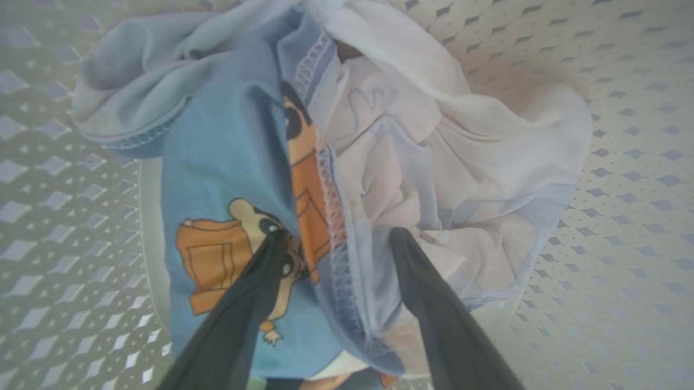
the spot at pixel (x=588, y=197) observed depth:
14.1cm
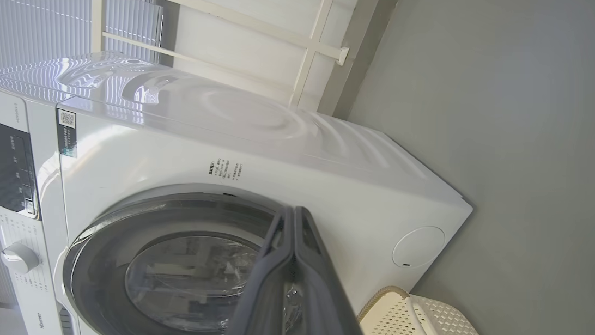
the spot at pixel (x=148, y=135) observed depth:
34.4cm
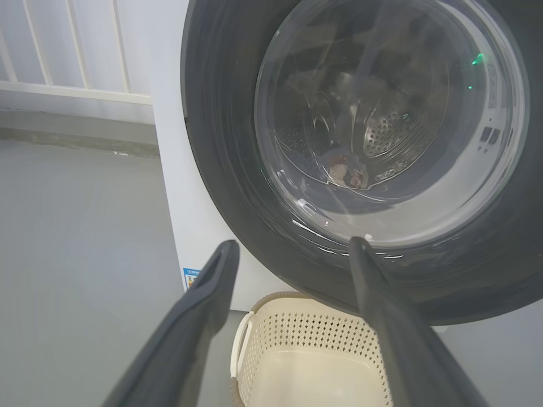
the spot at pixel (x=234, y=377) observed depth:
38.0cm
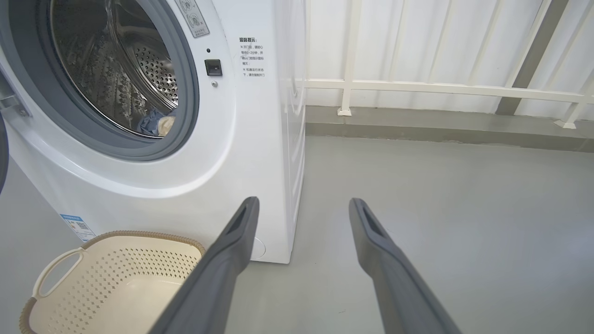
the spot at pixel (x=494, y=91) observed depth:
100.4cm
